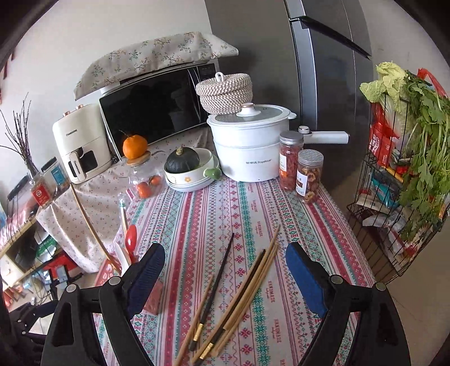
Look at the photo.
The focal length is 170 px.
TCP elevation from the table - 17.7 centimetres
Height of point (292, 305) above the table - 0.0 centimetres
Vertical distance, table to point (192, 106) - 20.0 centimetres
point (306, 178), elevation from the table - 7.3 centimetres
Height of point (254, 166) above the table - 6.3 centimetres
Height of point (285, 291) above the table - 0.0 centimetres
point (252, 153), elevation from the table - 9.9 centimetres
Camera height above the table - 28.6 centimetres
